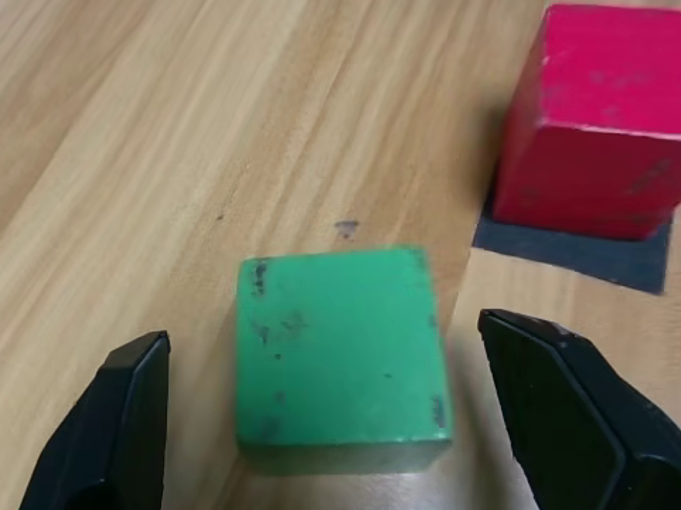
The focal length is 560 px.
* **estimated width of the green block:** 4.2 centimetres
